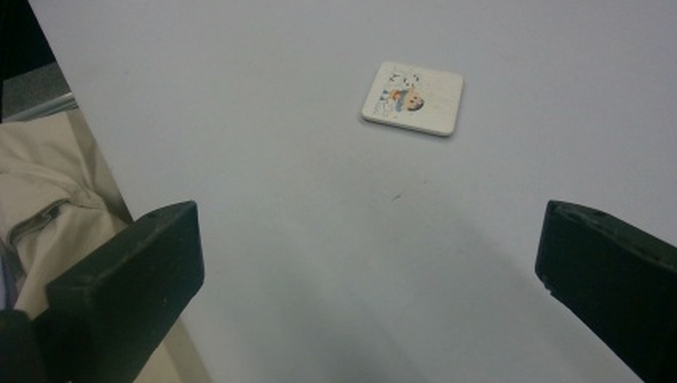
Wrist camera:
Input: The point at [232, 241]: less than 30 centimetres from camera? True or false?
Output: True
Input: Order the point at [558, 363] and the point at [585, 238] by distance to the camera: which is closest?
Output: The point at [585, 238]
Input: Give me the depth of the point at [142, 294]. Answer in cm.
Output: Roughly 6.7 centimetres
